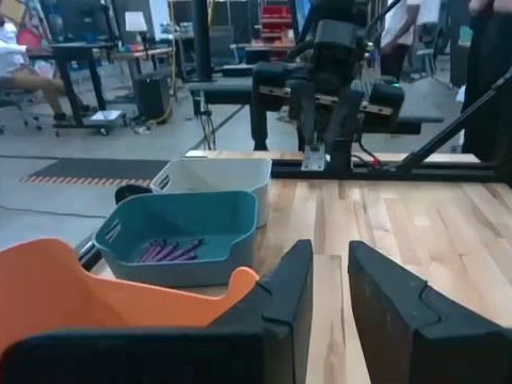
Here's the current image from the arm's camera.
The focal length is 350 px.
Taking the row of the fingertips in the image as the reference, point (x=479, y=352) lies below it.
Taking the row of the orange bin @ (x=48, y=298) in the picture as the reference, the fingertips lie above it.
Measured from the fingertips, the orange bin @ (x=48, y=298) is 38.4 centimeters away.
